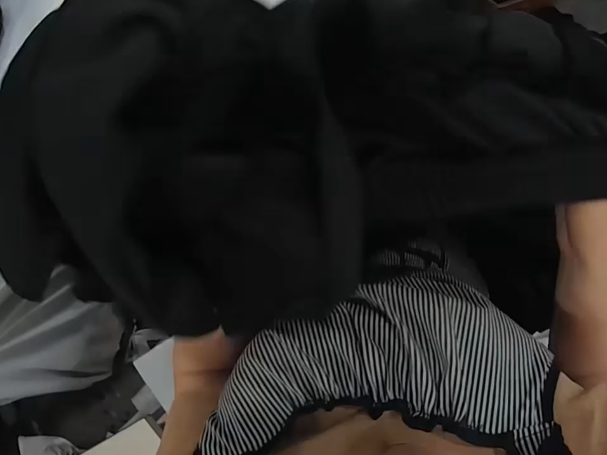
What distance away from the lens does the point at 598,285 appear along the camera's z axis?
0.24m

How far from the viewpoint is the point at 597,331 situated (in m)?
0.25

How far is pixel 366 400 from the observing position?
0.621 ft

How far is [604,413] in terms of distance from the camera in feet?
0.50

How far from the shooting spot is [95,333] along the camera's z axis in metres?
0.92

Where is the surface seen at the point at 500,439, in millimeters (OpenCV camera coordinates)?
(94, 109, 158)

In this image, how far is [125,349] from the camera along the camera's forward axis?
1113 millimetres

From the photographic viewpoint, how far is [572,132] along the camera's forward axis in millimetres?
188

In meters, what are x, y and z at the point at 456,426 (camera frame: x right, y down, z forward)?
(0.074, 0.104, 0.170)

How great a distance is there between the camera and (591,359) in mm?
251

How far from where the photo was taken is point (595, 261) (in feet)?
0.75
